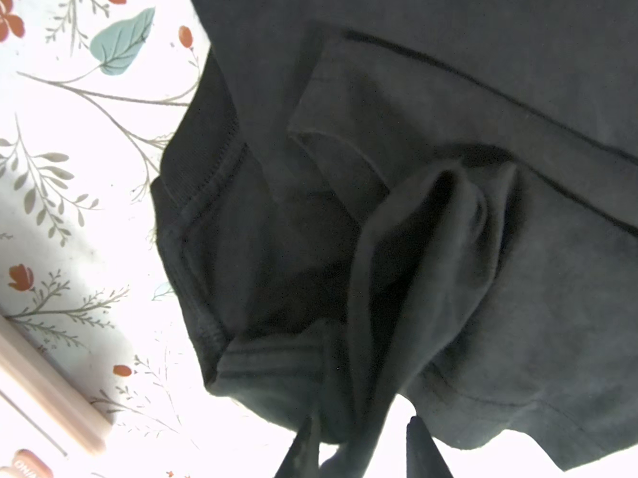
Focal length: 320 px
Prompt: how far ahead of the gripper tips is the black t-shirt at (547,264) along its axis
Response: approx. 34 mm

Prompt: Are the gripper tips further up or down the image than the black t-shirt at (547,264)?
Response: down

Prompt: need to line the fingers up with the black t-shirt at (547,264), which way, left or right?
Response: right

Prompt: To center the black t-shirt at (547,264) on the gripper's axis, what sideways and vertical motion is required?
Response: right: 64 mm; up: 36 mm

